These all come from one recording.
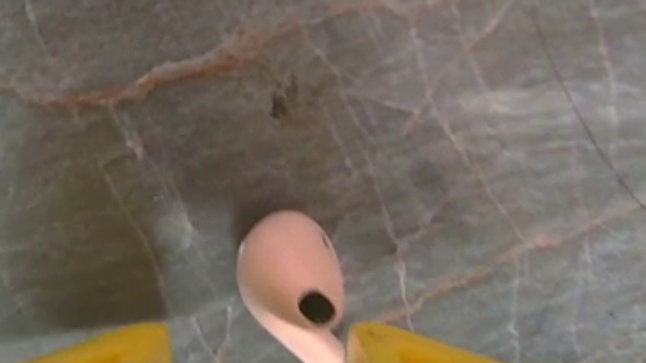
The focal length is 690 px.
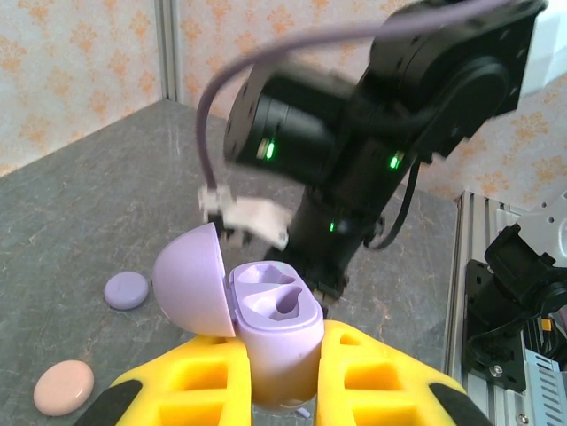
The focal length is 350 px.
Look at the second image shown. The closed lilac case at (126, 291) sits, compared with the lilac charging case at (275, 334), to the left in the photo.
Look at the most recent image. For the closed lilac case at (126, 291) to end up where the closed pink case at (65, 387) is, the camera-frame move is 21 mm left, 72 mm down and 85 mm back.
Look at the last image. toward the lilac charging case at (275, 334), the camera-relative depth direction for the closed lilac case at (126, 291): closer
